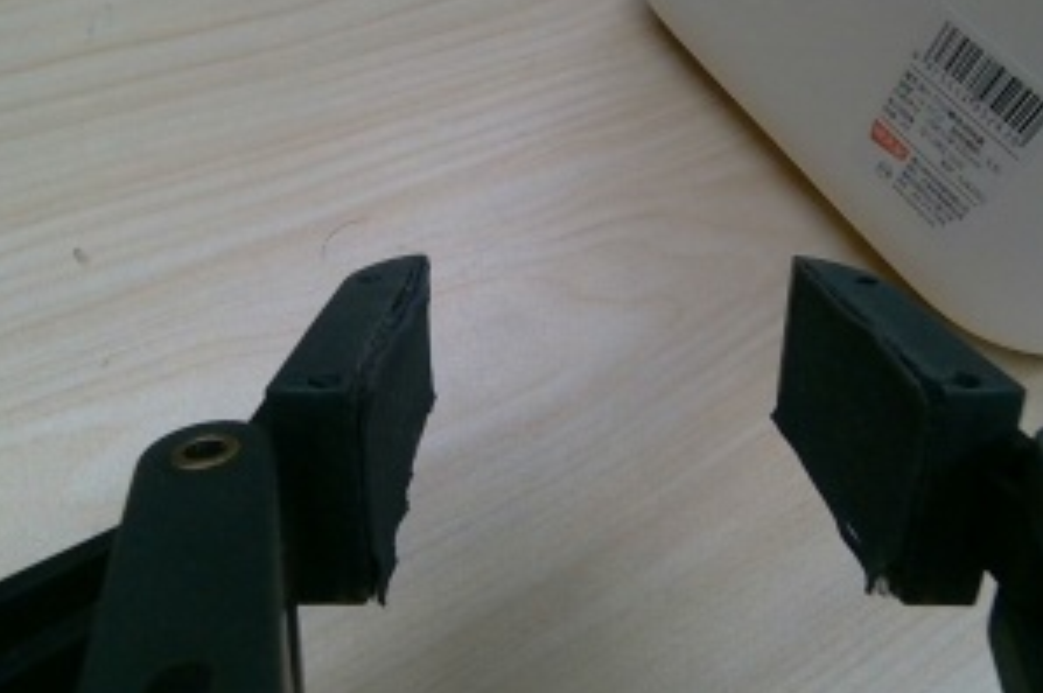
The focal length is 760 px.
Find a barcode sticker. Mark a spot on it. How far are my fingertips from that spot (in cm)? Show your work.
Where the fingertips would meet: pixel (610, 330), depth ~ 11.4 cm
Barcode sticker: pixel (964, 113), depth ~ 13.6 cm
Ahead = object depth - fingertip depth = 13.6 - 11.4 = 2.2 cm
Right of the fingertips ~ 6.6 cm
Down from the fingertips ~ -3.8 cm
Straight-line distance = sqrt(ahead**2 + right**2 + down**2) = sqrt(2.2**2 + 6.6**2 + (-3.8)**2) = 7.9 cm
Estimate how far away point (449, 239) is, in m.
0.18
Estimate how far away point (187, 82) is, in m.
0.20
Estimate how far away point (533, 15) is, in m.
0.23
